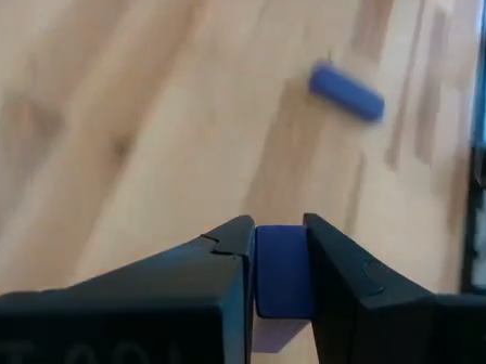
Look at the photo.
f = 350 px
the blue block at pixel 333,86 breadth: 3 cm
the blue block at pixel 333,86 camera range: 31 cm
